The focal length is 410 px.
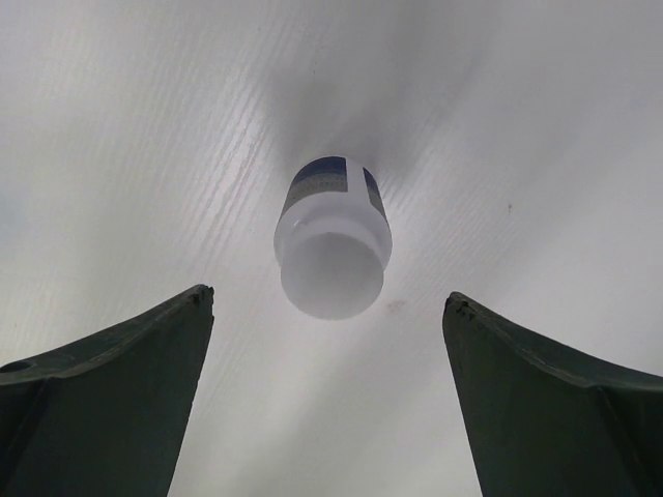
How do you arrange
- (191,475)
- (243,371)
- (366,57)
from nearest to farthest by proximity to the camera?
1. (366,57)
2. (243,371)
3. (191,475)

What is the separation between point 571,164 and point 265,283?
0.622 ft

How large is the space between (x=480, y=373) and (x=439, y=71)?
15.1cm

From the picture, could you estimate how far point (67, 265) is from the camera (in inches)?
9.92

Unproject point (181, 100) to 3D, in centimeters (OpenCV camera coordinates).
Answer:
(-7.7, -7.5, 20.6)

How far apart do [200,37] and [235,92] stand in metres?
0.03

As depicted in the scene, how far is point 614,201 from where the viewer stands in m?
0.23

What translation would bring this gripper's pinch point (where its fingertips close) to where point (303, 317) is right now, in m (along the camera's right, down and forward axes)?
(-0.017, 0.028, 0.120)

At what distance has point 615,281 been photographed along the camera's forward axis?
0.26m

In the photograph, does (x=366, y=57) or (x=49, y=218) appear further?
(x=49, y=218)

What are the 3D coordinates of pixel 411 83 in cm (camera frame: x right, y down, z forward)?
(3.9, -8.2, 20.2)

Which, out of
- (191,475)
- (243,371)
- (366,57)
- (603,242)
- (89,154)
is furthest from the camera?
(191,475)

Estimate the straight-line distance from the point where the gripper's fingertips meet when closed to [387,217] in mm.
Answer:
100

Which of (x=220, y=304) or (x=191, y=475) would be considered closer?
(x=220, y=304)

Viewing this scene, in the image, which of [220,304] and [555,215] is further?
[220,304]

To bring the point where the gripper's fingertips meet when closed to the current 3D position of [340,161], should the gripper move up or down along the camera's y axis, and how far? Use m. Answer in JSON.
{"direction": "up", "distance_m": 0.063}

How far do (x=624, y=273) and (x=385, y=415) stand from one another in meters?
0.19

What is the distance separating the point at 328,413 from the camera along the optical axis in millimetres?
312

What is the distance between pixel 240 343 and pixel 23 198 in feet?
0.51

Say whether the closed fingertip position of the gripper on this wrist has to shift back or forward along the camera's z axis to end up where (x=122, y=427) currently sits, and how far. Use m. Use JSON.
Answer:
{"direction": "back", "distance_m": 0.062}

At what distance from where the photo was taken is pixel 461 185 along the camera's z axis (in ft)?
0.74

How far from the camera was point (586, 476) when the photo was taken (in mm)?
67

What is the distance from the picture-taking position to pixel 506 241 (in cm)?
24.2

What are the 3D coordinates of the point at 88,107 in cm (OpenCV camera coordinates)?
(-12.7, -7.3, 20.8)

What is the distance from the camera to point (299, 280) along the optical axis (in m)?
0.15

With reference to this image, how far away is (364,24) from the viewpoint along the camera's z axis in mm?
190

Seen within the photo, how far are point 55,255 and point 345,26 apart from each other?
0.22 meters
